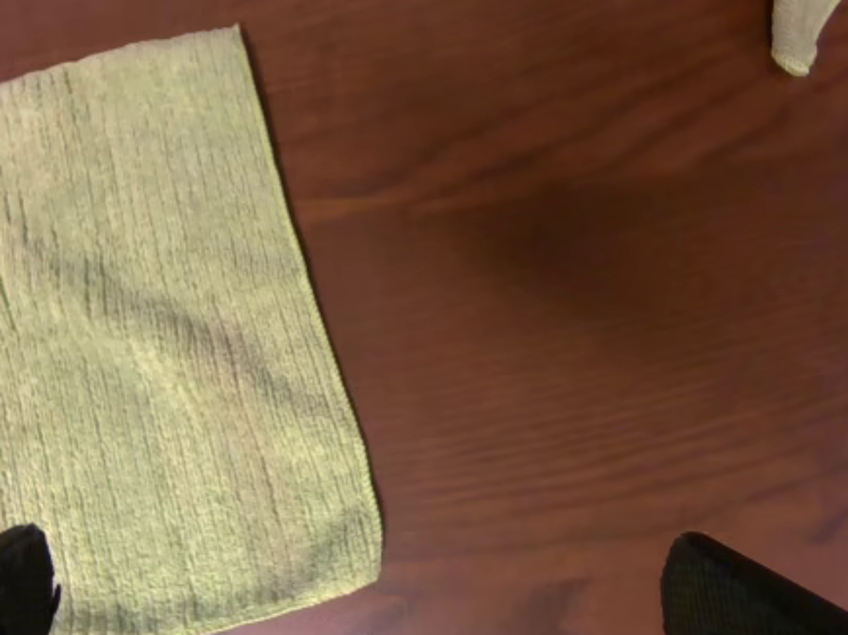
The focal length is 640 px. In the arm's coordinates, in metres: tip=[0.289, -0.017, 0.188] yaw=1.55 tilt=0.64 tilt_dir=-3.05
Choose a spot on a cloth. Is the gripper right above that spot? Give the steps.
Cloth: pixel (38, 352)
Going straight down, the gripper lands at: (390, 514)
Offset right in the picture ≈ -0.175 m
Offset up in the picture ≈ 0.077 m
Picture right, in the arm's axes = (cos(yaw), sin(yaw)) = (cos(1.55), sin(1.55)) = (0.021, 1.000)
Picture up, in the arm's axes = (-sin(yaw), cos(yaw)) = (-1.000, 0.021)
Move = offset right × picture right + offset up × picture up = -0.175 × (0.021, 1.000) + 0.077 × (-1.000, 0.021) = (-0.081, -0.173) m
Target = tip + move = (0.289, -0.017) + (-0.081, -0.173) = (0.208, -0.190) m
Length of the move = √((-0.081)² + (-0.173)²) = 0.191 m
Lined up (within 0.02 m)? 0.191 ≥ 0.02, so no
